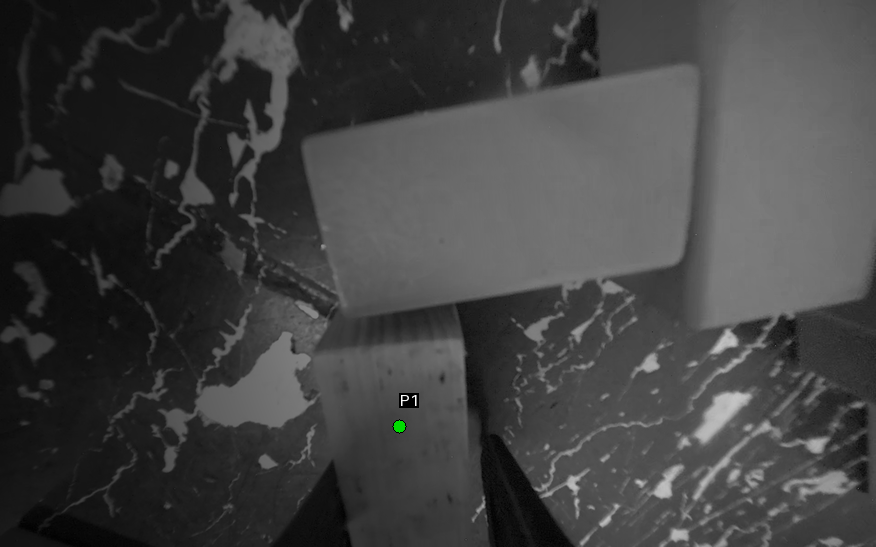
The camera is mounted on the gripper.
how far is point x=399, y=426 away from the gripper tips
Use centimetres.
4.4 cm.
